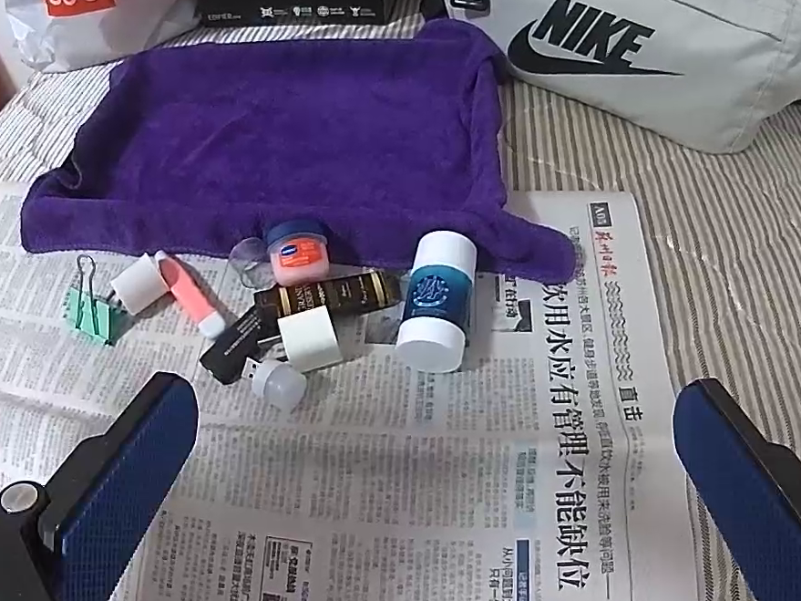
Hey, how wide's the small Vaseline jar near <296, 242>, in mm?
About 35 mm.
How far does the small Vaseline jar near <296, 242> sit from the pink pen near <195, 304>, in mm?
About 75 mm.
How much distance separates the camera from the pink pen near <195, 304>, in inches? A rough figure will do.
Estimated at 12 in.
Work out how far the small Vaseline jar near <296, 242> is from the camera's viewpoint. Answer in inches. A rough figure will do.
13 in, roughly.
